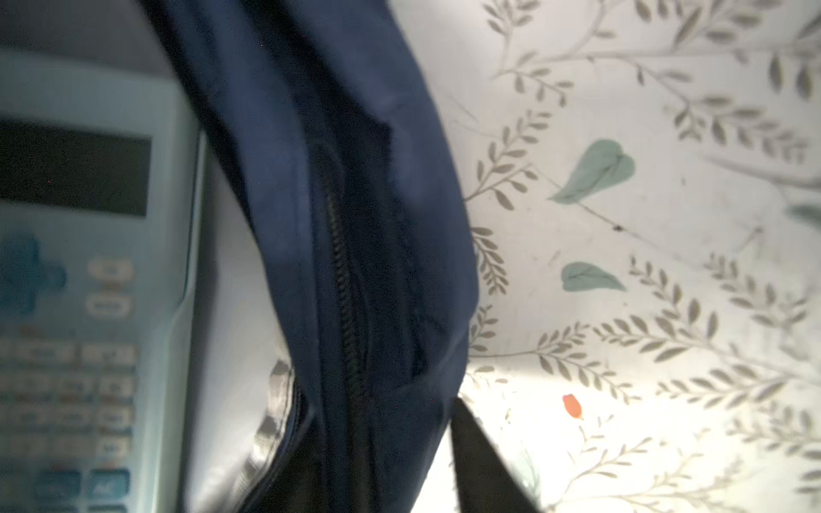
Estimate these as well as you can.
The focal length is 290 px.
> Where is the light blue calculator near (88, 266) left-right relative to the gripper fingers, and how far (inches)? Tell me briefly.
It comes to 3.6 inches left.
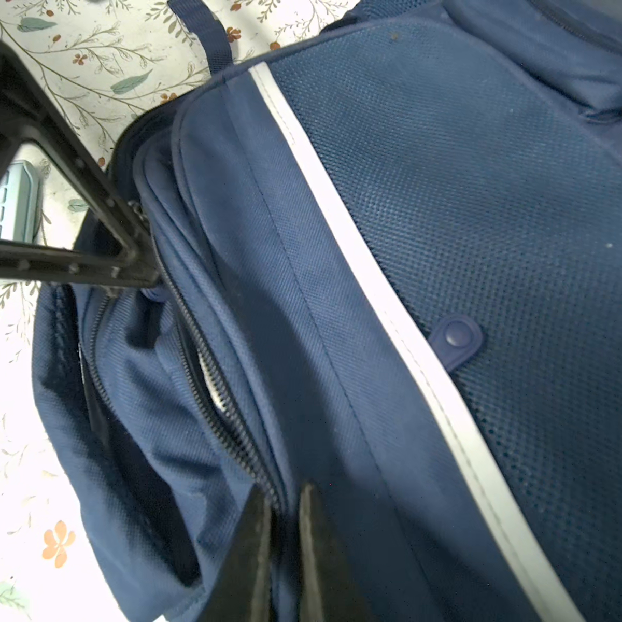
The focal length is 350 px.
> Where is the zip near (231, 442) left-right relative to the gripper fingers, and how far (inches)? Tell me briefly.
It comes to 0.6 inches left.
